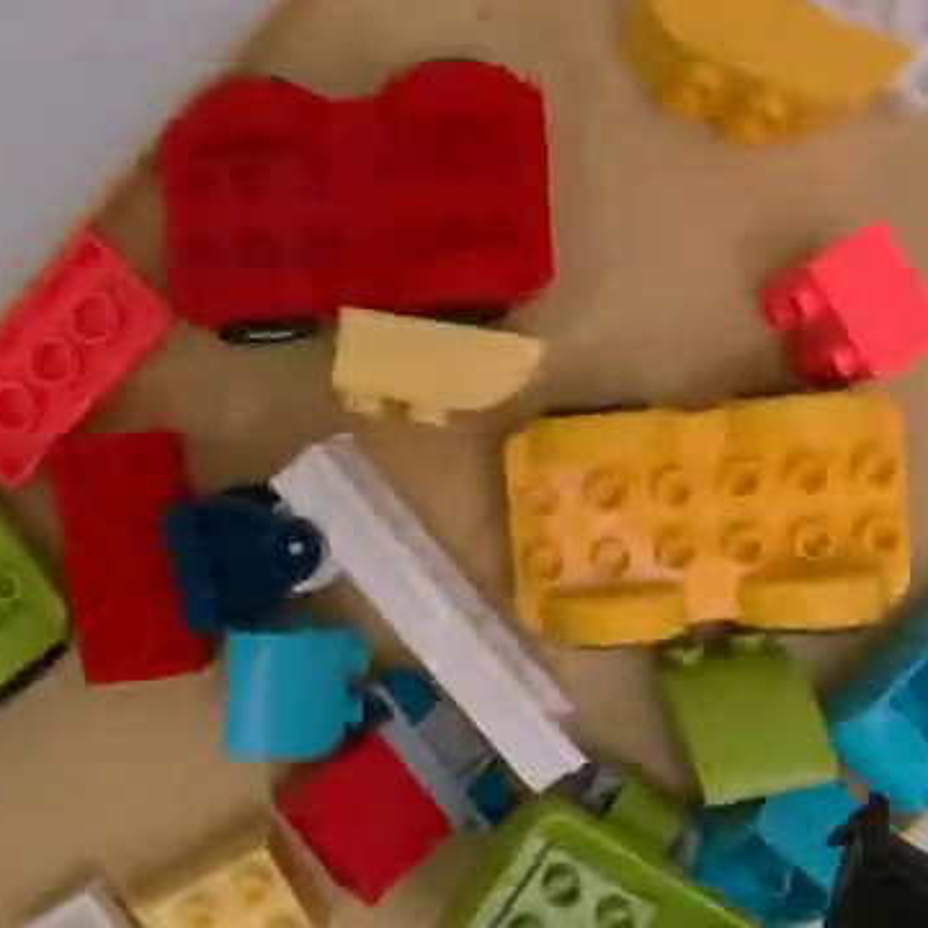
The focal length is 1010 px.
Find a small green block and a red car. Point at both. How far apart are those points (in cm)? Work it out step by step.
Small green block: pixel (751, 717), depth ≈ 24.8 cm
Red car: pixel (359, 192), depth ≈ 24.2 cm
Gap in the image plane ≈ 16.0 cm
Depth gap = 24.8 - 24.2 = 0.6 cm
Straight-line distance = √(gap in the image plane² + depth gap²) = √(16.0² + 0.6²) = 16.0 cm
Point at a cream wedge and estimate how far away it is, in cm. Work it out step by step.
Position in the image: (431, 367)
Opposite edges: (334, 359), (523, 386)
Size in pixels = √((523 - 334)² + (386 - 359)²) = 191 px
True size ≈ 4.5 cm
Distance = focal length · true size / size in pixels = 1010 · 4.5 / 191 = 23.8 cm
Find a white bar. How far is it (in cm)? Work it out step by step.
Position in the image: (426, 612)
Opposite edges: (300, 454), (571, 775)
Size in pixels = √((571 - 300)² + (775 - 454)²) = 420 px
True size ≈ 9.9 cm
Distance = focal length · true size / size in pixels = 1010 · 9.9 / 420 = 23.8 cm
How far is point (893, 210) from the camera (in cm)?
25.8
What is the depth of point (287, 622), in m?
0.266
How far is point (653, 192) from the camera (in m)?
0.263
